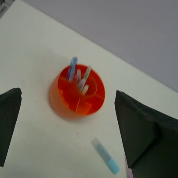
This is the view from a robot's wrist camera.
**Question:** Is the orange organizer at (x=77, y=91) to the gripper's left or to its right? Answer in a sentence.
**Answer:** From the hand's current position, the orange organizer at (x=77, y=91) is to the right.

**Question:** how far from the light blue marker at (x=106, y=158) are the gripper tips right now
Give it in centimetres. Answer in a sentence.
**Answer:** The straight-line distance between the gripper tips and the light blue marker at (x=106, y=158) is 44.9 cm.

**Question:** After going 31 cm forward, am I still short of the orange organizer at (x=77, y=91)?
**Answer:** Nope

